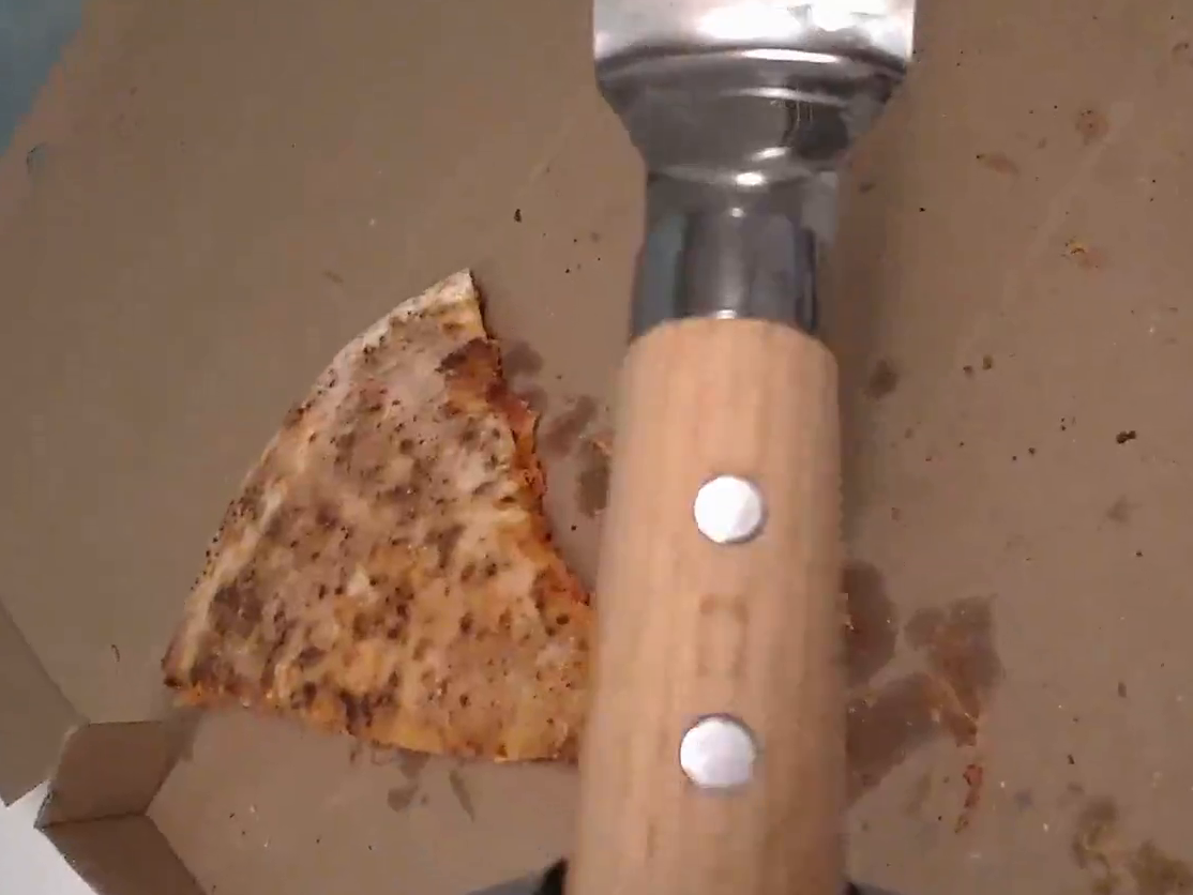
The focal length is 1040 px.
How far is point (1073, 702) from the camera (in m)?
0.231
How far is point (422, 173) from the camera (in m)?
0.421
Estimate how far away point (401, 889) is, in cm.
30.0
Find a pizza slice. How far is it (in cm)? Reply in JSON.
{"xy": [387, 596], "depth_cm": 32.5}
